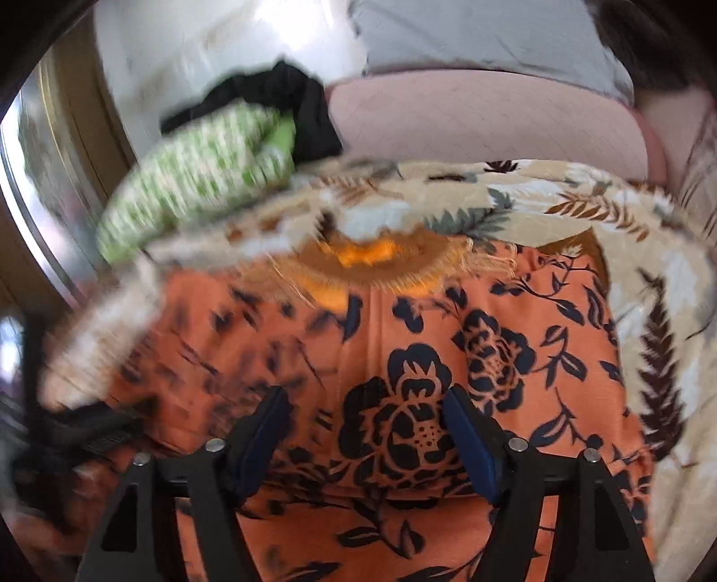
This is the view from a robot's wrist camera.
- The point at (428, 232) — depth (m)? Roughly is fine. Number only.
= 0.27
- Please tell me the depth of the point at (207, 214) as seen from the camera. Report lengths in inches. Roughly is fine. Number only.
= 17
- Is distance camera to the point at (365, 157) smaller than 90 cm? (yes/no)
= Yes
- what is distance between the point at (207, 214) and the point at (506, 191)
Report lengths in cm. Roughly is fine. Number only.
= 50
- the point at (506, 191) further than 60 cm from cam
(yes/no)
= No
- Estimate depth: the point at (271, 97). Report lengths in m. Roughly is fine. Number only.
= 0.41
